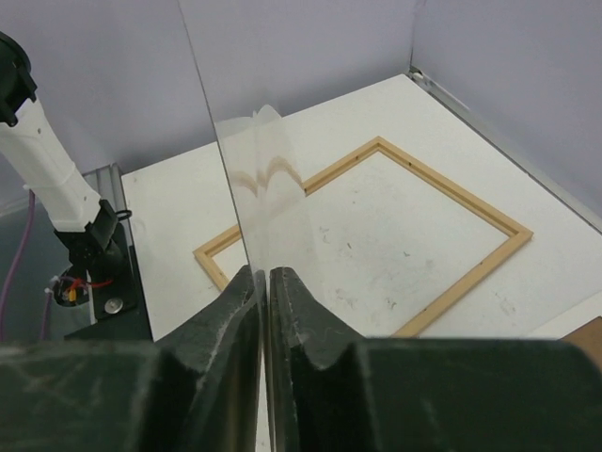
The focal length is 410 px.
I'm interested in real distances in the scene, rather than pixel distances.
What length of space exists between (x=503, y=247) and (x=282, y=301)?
0.637 metres

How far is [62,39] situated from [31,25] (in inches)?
1.91

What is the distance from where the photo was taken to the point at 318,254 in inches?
27.02

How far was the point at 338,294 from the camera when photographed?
2.088 ft

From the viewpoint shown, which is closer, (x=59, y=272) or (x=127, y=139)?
(x=59, y=272)

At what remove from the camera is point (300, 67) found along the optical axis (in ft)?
3.011

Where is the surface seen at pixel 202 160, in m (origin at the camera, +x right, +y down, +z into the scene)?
(-0.213, -0.141, 0.871)

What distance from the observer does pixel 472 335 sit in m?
0.577

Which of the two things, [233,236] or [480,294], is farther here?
[233,236]

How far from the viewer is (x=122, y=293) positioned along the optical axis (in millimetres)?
665

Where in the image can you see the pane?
(254, 188)

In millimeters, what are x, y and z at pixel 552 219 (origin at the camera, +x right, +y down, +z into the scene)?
(409, -10, 689)

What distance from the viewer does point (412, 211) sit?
72.8 centimetres

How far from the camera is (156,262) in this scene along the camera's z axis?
0.708m

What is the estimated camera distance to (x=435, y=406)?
3.1 centimetres

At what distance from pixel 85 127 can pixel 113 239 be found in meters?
0.262

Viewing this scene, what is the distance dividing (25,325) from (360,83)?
88.1 centimetres

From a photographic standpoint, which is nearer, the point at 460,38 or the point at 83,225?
the point at 83,225
